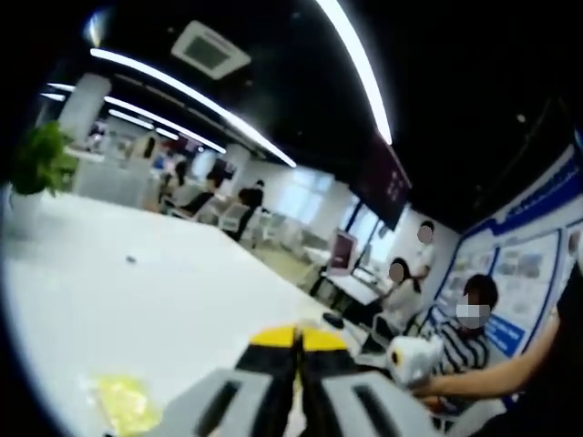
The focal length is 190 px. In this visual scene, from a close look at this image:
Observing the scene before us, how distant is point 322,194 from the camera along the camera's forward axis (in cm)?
484.4

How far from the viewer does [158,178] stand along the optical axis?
7.231 feet

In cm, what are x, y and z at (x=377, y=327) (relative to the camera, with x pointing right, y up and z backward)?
(64.4, -73.9, -136.6)

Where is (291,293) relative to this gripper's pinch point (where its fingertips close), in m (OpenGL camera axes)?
(-0.031, -0.188, -0.672)

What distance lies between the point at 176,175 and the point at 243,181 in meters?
3.675

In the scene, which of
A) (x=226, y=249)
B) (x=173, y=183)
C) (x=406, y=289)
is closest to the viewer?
(x=226, y=249)

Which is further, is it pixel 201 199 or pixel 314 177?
pixel 314 177

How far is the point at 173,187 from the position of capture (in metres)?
2.268

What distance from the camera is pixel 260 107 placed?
3238 mm

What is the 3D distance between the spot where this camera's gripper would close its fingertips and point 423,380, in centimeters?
22.5

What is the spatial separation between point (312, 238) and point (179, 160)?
135.87 inches

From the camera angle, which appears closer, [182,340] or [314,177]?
[182,340]

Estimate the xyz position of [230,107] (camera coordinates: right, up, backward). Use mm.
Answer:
(-1624, 3033, -3471)

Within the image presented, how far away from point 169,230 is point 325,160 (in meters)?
4.822

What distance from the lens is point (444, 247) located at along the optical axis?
3349 mm

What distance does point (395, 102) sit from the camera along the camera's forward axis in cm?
172.0

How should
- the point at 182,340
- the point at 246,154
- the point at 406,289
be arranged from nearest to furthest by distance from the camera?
the point at 182,340, the point at 406,289, the point at 246,154

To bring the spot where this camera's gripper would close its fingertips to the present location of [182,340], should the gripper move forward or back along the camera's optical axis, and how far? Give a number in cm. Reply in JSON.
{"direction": "forward", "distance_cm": 16.3}

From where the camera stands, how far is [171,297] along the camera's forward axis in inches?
15.22

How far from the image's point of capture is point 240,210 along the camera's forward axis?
315.2cm

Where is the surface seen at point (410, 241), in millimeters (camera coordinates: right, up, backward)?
(2476, -83, -3771)

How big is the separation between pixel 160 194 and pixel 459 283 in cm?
491.3

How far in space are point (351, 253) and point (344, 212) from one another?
142.12 inches

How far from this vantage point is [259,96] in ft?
9.178

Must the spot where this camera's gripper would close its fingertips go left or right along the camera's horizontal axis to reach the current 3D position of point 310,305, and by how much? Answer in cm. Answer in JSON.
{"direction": "right", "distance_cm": 4.6}

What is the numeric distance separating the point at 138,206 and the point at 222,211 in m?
1.410

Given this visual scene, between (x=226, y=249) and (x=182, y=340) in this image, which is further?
(x=226, y=249)
